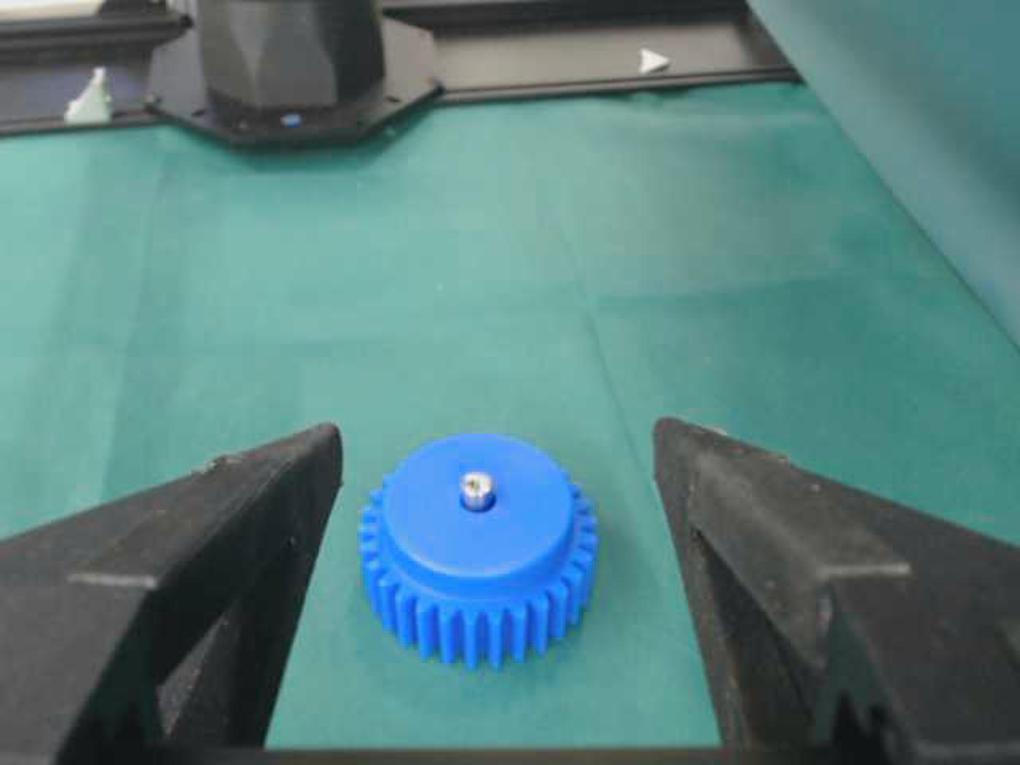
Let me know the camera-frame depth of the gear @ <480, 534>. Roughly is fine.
38 cm
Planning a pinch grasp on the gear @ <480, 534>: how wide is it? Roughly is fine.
9 cm
